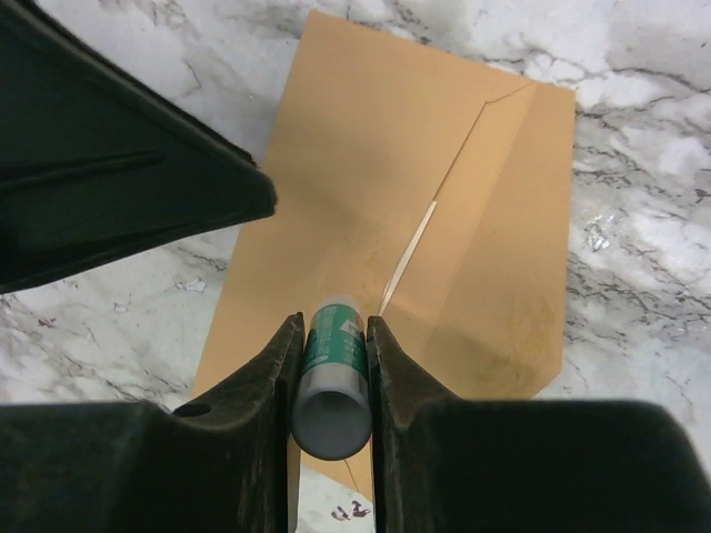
Checking the green-and-white glue stick against the envelope, the farther from the camera turns out to be the envelope.
The real width of the green-and-white glue stick is roughly 1.7 cm.
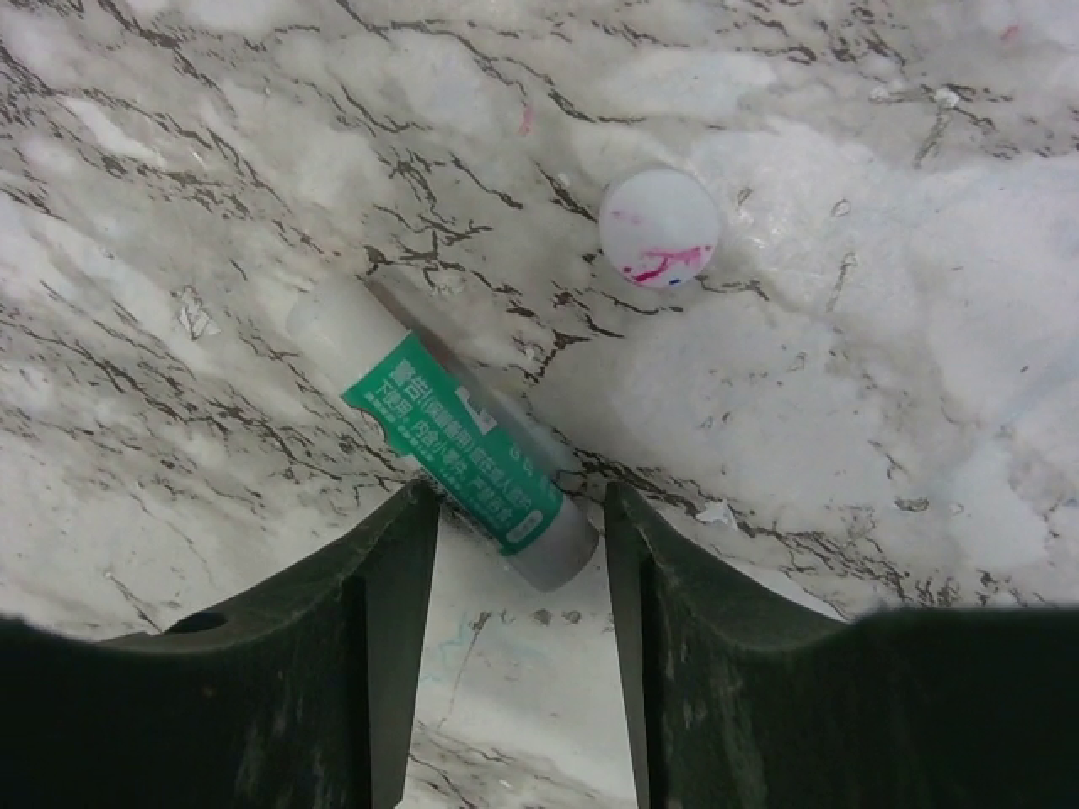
Checking the green-labelled glue stick against the round white cap, the farther from the camera turns out to be the green-labelled glue stick.
The real width of the round white cap is roughly 2.0 cm.
